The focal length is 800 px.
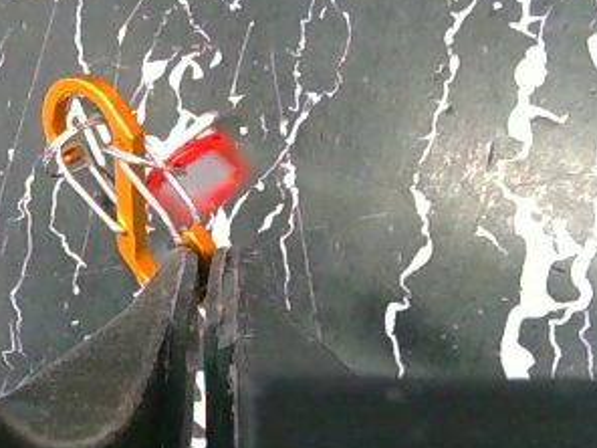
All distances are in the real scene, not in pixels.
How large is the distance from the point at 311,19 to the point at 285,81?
23 mm

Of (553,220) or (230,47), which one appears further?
(230,47)

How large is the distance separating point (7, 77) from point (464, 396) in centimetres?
28.9

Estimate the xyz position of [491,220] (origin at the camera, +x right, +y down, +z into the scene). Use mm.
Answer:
(58, -1, 243)

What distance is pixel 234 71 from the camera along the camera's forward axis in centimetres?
27.0

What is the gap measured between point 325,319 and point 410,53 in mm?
89

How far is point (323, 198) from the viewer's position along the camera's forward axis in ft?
0.849

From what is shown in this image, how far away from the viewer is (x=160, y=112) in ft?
0.911

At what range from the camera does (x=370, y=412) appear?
0.138 feet

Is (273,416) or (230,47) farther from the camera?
(230,47)

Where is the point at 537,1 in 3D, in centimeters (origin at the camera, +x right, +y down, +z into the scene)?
(7.3, -6.8, 24.2)

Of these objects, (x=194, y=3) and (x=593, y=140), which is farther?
(x=194, y=3)

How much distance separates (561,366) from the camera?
9.29 inches

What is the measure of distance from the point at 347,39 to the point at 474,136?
2.05 inches

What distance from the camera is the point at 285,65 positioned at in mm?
264

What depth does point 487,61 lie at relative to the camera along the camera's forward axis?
0.245 m

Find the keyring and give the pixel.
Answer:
(95,150)

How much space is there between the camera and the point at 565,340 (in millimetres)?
236
